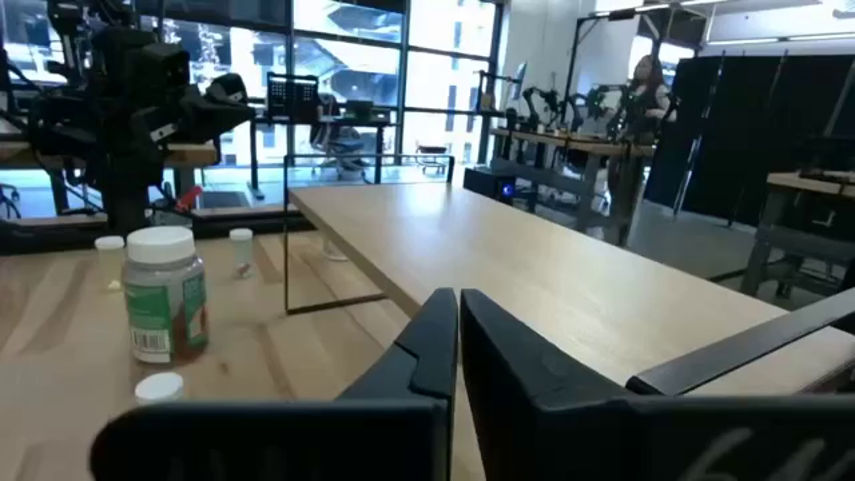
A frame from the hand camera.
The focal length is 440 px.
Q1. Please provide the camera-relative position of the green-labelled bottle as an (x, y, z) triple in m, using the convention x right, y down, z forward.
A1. [-0.218, 0.057, 0.363]

